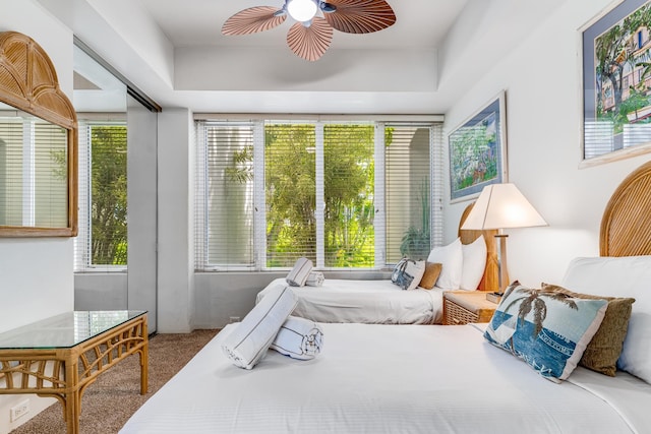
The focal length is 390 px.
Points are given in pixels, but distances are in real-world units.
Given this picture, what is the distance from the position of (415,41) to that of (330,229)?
218 cm

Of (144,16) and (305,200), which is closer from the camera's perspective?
(144,16)

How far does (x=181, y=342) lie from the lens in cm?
392

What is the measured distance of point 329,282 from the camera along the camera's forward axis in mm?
4082

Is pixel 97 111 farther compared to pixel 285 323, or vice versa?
pixel 97 111

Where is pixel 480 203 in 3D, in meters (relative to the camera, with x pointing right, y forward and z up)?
(1.06, 2.69, 0.09)

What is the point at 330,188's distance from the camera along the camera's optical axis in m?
4.66

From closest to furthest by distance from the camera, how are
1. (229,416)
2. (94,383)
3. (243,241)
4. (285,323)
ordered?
(229,416)
(285,323)
(94,383)
(243,241)

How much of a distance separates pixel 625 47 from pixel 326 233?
3282mm

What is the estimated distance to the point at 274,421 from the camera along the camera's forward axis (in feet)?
3.84

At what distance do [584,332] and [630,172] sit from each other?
3.02 ft

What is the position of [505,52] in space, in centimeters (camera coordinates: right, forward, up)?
(136, 299, 125)

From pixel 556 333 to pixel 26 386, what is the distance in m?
2.27

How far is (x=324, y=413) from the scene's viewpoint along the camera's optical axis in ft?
3.91

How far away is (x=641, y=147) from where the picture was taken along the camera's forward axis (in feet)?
5.75

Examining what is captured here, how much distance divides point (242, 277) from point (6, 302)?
8.49 feet

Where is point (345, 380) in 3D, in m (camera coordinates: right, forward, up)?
(0.07, 1.38, -0.57)

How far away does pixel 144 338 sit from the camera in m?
2.56

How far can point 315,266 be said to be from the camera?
464 centimetres

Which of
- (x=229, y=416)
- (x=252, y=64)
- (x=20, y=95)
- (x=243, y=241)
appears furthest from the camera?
(x=243, y=241)

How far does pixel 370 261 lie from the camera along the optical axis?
4680mm

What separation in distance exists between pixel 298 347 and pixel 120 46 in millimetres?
2539

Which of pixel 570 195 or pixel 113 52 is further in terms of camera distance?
pixel 113 52
